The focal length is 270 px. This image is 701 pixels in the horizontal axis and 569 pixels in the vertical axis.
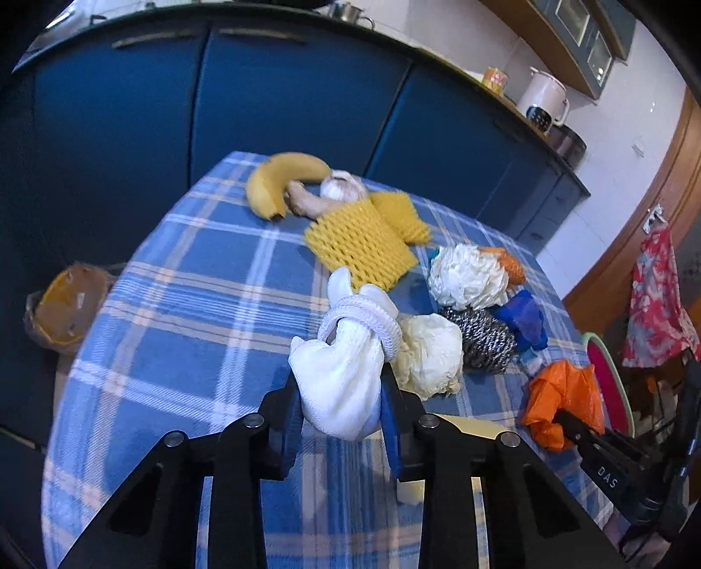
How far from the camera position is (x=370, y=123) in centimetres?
46.7

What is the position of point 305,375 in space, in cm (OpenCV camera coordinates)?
(-1.5, 2.9, 9.7)

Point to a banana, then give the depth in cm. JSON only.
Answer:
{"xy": [280, 179], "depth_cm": 24.3}

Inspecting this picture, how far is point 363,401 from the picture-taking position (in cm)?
9.6

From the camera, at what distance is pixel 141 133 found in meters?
0.309

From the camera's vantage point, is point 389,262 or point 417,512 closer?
point 417,512

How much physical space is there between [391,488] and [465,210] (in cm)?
84.6

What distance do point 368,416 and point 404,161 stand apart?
24.08 inches

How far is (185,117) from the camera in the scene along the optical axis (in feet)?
1.086

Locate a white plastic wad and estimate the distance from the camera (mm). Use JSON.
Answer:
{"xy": [466, 275], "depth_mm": 178}

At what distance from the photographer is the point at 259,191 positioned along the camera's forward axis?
0.217 meters

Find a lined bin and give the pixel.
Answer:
[65, 306]

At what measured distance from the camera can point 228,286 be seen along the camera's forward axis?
0.173m

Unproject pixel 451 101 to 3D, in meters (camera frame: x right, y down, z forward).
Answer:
(0.240, -0.445, 0.454)

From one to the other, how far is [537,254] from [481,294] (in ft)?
4.843

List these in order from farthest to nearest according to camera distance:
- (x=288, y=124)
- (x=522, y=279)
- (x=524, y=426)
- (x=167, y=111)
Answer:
1. (x=288, y=124)
2. (x=167, y=111)
3. (x=522, y=279)
4. (x=524, y=426)

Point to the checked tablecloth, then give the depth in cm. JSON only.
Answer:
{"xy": [184, 306], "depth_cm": 15.1}

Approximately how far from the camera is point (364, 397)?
9.7cm

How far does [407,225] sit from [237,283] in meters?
0.185

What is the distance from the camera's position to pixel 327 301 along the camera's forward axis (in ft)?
0.632

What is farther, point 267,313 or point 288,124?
point 288,124
